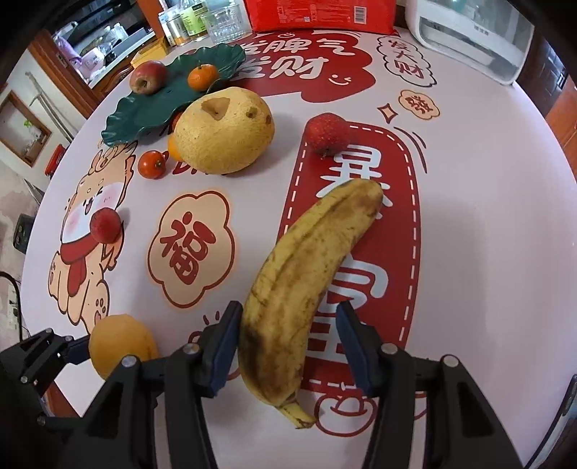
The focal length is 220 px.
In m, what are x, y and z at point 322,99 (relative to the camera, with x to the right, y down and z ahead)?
(0.033, -0.149, 0.183)

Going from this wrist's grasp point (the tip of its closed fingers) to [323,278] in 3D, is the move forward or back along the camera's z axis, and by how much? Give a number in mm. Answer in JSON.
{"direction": "back", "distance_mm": 24}

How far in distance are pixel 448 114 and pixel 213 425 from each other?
1.185 feet

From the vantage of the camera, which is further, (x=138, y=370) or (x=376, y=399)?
(x=376, y=399)

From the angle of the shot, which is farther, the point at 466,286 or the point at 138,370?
the point at 466,286

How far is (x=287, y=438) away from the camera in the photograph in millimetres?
104

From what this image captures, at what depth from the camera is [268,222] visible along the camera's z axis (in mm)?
149

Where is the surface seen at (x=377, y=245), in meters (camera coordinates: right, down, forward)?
(0.056, -0.002, 0.134)

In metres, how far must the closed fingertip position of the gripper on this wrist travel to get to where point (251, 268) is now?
0.037

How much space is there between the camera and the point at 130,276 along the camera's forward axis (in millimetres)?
153

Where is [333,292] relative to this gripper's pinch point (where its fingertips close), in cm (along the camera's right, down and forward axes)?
(2.5, -1.0, 0.1)

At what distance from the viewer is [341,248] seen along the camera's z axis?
110 millimetres

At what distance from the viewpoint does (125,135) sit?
20.3 cm

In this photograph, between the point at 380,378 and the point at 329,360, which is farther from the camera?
the point at 329,360

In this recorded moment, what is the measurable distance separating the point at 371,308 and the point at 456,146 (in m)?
0.176

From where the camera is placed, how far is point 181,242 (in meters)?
0.155

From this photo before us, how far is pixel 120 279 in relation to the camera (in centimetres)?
15.5

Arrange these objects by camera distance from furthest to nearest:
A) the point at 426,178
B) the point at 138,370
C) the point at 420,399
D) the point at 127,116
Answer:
the point at 127,116 > the point at 426,178 > the point at 420,399 > the point at 138,370

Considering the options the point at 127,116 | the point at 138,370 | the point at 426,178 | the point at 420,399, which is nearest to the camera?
the point at 138,370

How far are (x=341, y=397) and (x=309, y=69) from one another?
0.329m

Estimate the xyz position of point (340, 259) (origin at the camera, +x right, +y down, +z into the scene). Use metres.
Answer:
(0.026, 0.006, 0.111)

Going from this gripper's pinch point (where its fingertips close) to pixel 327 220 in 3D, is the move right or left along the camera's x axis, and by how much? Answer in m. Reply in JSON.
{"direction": "right", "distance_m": 0.018}

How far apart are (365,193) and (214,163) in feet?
0.317

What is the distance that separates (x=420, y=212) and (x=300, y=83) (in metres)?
0.190

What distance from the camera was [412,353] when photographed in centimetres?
11.1

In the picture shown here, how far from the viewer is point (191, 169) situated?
0.176 meters

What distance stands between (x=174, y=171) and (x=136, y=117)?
179mm
